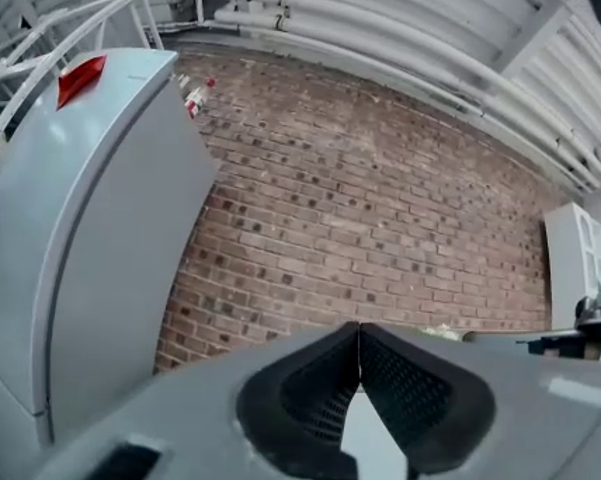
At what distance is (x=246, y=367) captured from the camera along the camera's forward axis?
0.073 meters

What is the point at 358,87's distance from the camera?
1.182 metres

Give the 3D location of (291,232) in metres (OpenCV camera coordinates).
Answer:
(-0.040, -0.033, 0.942)

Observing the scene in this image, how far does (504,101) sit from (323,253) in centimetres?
166.8

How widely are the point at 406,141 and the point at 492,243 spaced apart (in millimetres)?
833

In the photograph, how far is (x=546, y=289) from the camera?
2.807ft

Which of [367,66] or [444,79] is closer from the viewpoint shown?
[444,79]

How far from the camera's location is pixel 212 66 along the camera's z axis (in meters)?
1.198

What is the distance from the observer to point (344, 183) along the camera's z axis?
39.50 inches

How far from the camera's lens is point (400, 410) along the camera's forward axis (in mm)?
71

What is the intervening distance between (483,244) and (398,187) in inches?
24.88

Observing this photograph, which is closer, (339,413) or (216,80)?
(339,413)

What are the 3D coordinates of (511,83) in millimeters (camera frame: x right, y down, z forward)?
(1294, -1015, 705)

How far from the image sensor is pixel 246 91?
1137 millimetres

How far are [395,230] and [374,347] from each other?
0.959 meters

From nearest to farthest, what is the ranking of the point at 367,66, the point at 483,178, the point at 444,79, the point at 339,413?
the point at 339,413 → the point at 444,79 → the point at 483,178 → the point at 367,66

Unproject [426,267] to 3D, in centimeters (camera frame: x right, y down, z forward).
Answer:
(59.7, 14.6, 90.8)

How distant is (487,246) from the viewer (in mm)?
933

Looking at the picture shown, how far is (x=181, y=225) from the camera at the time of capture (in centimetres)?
79.4

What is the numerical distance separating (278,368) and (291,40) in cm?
163.2

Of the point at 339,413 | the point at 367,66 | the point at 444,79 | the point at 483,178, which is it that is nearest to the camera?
the point at 339,413

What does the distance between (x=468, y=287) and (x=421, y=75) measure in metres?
1.363

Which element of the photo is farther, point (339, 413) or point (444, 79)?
point (444, 79)
